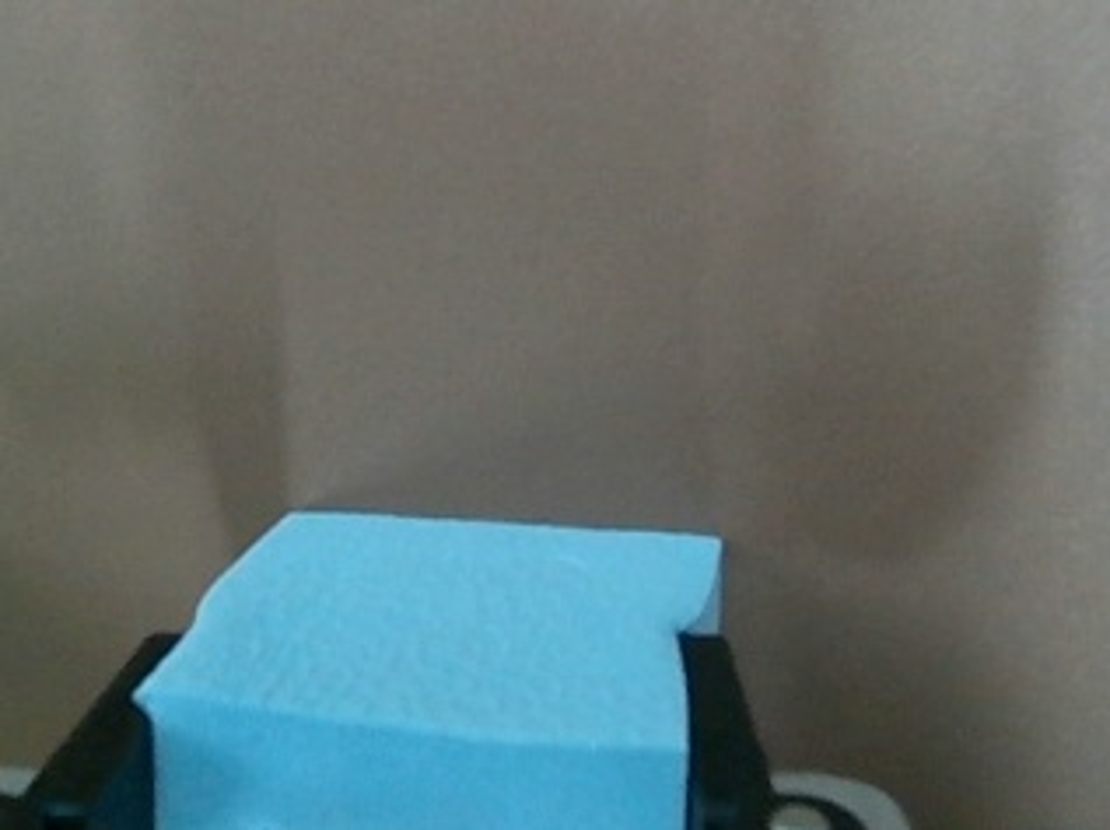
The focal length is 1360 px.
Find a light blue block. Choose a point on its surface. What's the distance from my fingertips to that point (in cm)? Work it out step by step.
Where the fingertips would meet: pixel (430, 752), depth ≈ 16.4 cm
Light blue block: pixel (421, 768), depth ≈ 13.1 cm
Ahead = object depth - fingertip depth = 13.1 - 16.4 = -3.3 cm
Right of the fingertips ≈ 0.1 cm
Down from the fingertips ≈ -1.1 cm
Total distance = √(ahead² + right² + down²) = √((-3.3)² + 0.1² + (-1.1)²) = 3.5 cm
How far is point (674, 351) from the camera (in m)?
0.17
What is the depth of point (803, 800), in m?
0.12
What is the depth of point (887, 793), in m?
0.18
